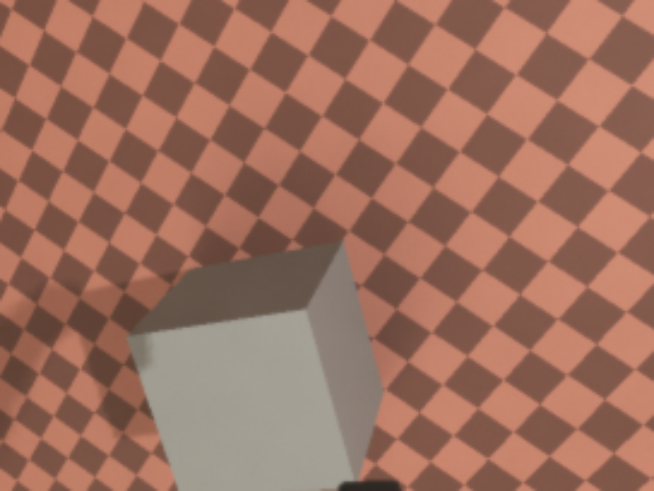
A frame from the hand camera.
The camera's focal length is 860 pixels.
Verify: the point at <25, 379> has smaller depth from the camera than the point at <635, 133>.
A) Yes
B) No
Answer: B
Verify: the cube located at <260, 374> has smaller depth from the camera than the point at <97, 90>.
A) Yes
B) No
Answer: A
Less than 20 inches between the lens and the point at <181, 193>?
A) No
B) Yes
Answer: B
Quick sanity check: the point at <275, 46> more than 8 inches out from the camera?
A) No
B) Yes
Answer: B
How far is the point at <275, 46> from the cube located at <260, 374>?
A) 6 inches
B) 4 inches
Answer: B
